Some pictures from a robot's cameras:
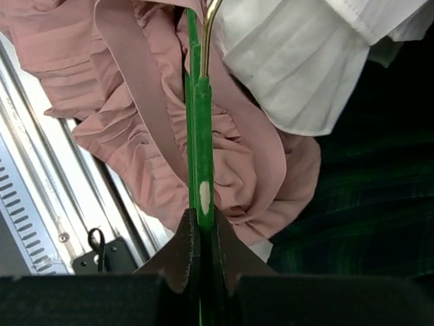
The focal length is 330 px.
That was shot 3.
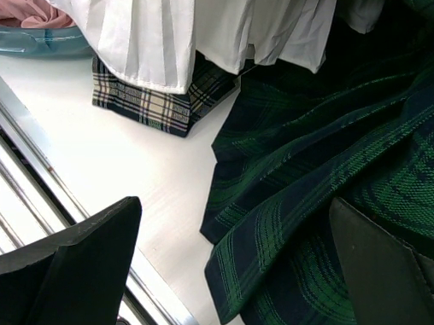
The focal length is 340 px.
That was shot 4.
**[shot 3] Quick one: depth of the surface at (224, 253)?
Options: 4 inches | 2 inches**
4 inches

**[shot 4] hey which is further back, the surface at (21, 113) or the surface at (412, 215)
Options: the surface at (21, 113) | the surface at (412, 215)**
the surface at (21, 113)

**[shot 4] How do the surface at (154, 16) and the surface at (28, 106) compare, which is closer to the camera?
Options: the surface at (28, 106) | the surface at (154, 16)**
the surface at (154, 16)

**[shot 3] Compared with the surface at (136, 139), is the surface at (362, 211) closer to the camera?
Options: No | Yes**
Yes

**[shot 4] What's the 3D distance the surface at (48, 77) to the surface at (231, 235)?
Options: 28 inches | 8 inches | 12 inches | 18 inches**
12 inches

